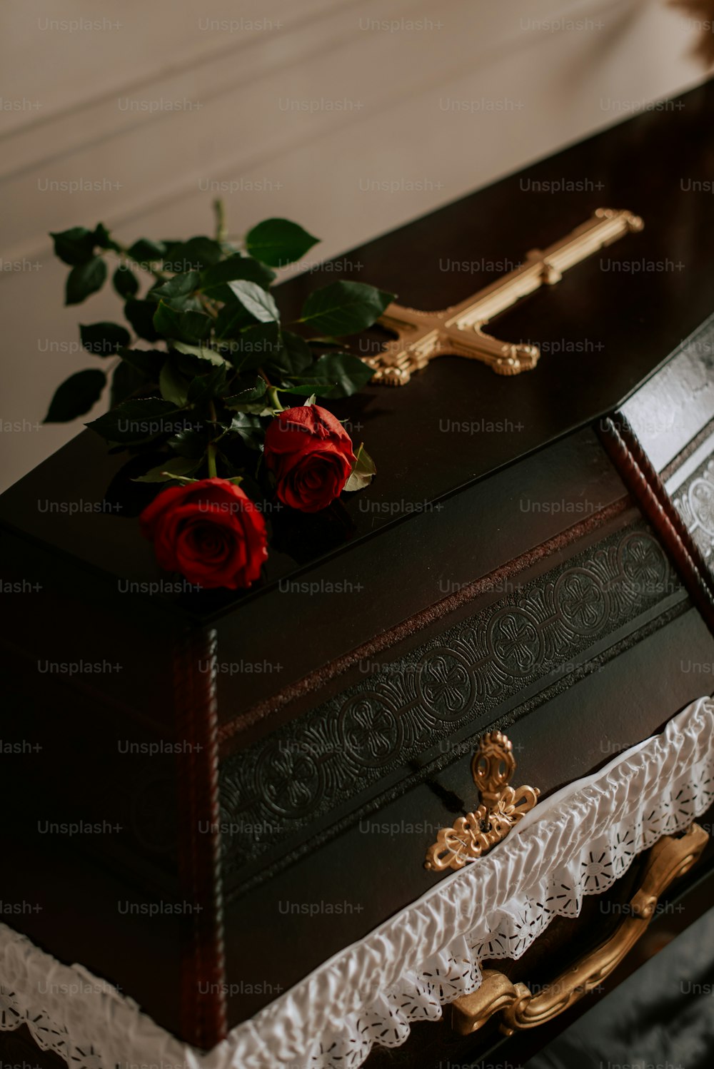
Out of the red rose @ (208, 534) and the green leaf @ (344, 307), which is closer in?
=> The red rose is closer to the camera.
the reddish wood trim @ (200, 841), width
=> I'd put it at 2.0 cm.
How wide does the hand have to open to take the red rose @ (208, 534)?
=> 6.8 cm wide.
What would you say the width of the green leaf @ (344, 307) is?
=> Close to 3.3 cm.
